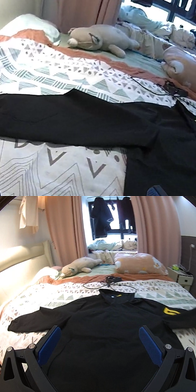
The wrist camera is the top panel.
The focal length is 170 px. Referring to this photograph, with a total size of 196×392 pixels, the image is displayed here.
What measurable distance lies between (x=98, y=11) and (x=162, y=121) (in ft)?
4.10

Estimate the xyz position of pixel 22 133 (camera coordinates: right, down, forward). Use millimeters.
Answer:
(-149, 67, 314)

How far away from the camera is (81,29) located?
110.8 centimetres

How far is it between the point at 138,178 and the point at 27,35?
0.91 meters

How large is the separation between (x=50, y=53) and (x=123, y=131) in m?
0.58

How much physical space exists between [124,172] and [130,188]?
4.6cm

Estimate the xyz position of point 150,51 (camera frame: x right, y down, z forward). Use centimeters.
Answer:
(49.4, -44.6, 155.6)

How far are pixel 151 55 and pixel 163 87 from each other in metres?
0.78

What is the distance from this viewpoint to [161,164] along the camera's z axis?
353mm

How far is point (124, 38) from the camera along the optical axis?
128.1cm

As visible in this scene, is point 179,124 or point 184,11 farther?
point 184,11

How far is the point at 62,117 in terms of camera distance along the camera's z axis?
397 mm

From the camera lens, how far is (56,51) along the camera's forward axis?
826 mm

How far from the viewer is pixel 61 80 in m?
0.61

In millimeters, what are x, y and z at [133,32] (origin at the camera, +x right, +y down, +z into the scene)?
(342, -620, 1545)

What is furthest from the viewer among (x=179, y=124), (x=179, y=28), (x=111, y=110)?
(x=179, y=28)

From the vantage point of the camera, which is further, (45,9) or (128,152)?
(45,9)

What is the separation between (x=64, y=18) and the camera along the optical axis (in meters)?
1.48

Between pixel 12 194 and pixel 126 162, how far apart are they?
0.708 feet

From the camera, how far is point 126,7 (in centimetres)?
182.3

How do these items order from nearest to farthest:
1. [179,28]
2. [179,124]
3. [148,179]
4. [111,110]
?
[148,179] → [111,110] → [179,124] → [179,28]

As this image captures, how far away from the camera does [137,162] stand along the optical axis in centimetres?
32.6

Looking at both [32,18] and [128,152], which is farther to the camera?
[32,18]
